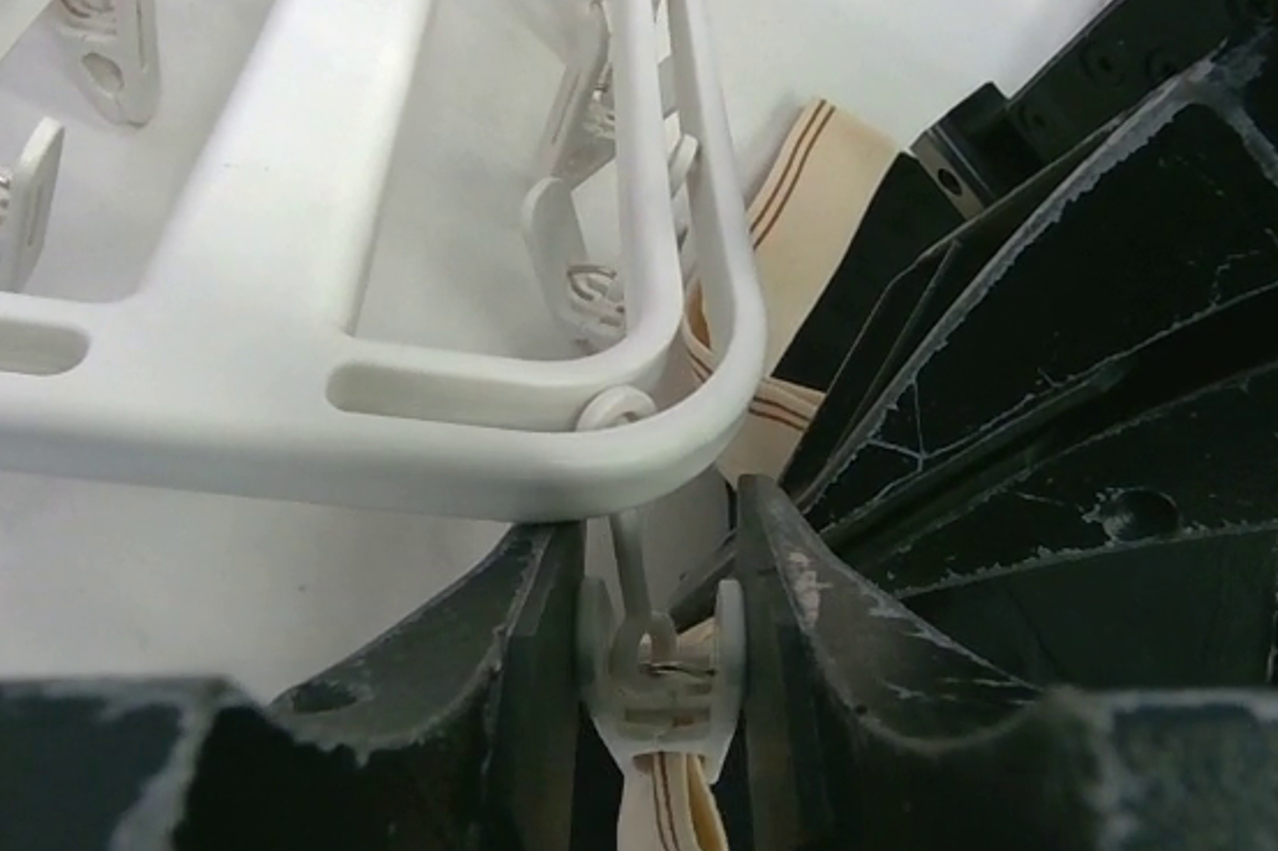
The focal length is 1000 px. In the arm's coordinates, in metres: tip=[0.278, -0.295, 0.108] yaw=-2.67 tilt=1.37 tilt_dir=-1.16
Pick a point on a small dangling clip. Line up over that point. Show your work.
Small dangling clip: at (671, 674)
Spot straight below the gripper: (664, 495)
Error right in the image ≈ 0.001 m
Error up in the image ≈ -0.026 m
Image right, in the arm's axes = (cos(yaw), sin(yaw)) = (cos(-2.67), sin(-2.67)) = (-0.891, -0.454)
Image up, in the arm's axes = (-sin(yaw), cos(yaw)) = (0.454, -0.891)
Move = error right × image right + error up × image up = 0.001 × (-0.891, -0.454) + (-0.026) × (0.454, -0.891) = (-0.013, 0.023) m
Goal = tip + move = (0.278, -0.295) + (-0.013, 0.023) = (0.265, -0.272) m
Length of the move = √((-0.013)² + 0.023²) = 0.026 m
Lined up already (within 0.02 m)? 0.026 ≥ 0.02, so no
